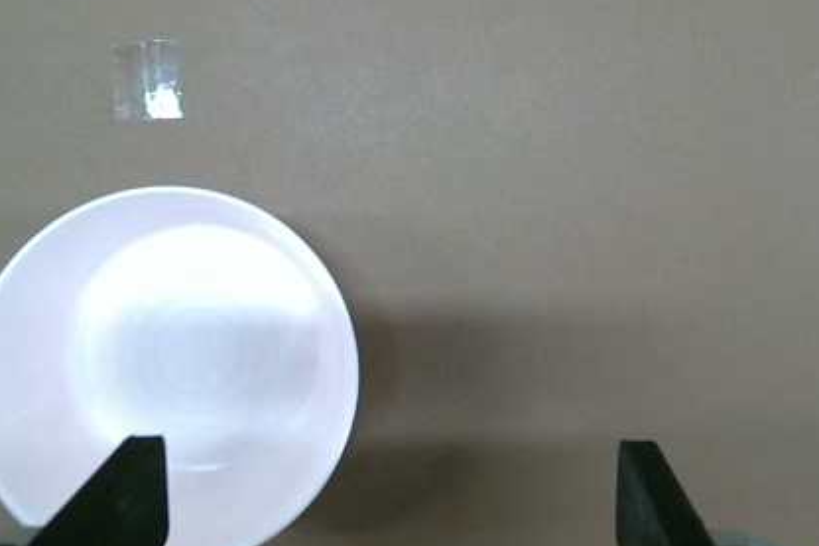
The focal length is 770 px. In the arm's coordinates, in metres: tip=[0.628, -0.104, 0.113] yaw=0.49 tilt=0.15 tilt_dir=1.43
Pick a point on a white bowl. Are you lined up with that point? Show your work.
White bowl: pixel (172, 314)
Spot straight below the gripper: (388, 343)
Error right in the image ~ -0.079 m
Error up in the image ~ 0.014 m
Image right, in the arm's axes = (cos(yaw), sin(yaw)) = (cos(0.49), sin(0.49)) = (0.882, 0.471)
Image up, in the arm's axes = (-sin(yaw), cos(yaw)) = (-0.471, 0.882)
Move = error right * image right + error up * image up = -0.079 * (0.882, 0.471) + 0.014 * (-0.471, 0.882) = (-0.076, -0.025) m
New position = tip + move = (0.628, -0.104) + (-0.076, -0.025) = (0.552, -0.129) m
Length of the move = sqrt((-0.076)**2 + (-0.025)**2) = 0.080 m
Lined up (within 0.02 m)? 0.080 >= 0.02, so no
